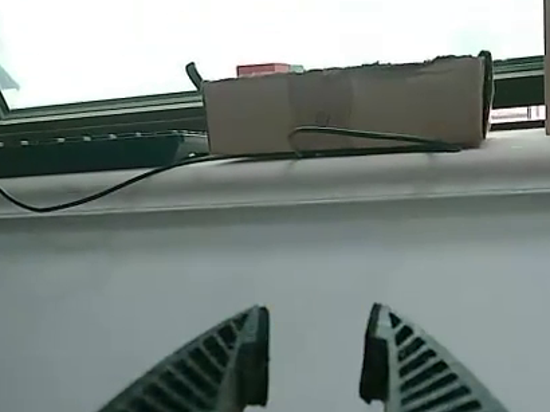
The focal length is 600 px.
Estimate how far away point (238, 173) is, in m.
0.40
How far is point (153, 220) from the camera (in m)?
0.44
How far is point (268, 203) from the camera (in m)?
0.40
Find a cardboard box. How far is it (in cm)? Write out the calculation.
Position in the image: (437, 98)
Opposite edges: (208, 124), (492, 99)
Apparent size = √((492 − 208)² + (124 − 99)²) = 285 px
Actual size ≈ 18.1 cm
Depth = focal length × actual size / apparent size = 600 × 18.1 / 285 = 38.1 cm
